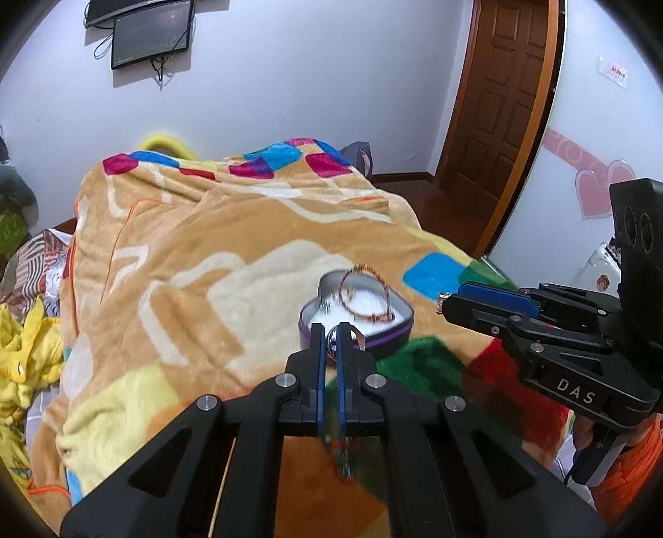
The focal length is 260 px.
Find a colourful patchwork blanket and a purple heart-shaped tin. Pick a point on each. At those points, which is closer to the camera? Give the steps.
Colourful patchwork blanket: at (186, 269), depth ≈ 26.4 cm
Purple heart-shaped tin: at (397, 328), depth ≈ 20.2 cm
Compare the depths: 20.2 < 26.4
Closer to the camera: purple heart-shaped tin
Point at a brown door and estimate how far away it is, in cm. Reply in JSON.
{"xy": [505, 103], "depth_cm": 117.5}
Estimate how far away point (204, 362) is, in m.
0.18
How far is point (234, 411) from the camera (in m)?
0.07
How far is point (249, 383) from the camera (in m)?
0.18
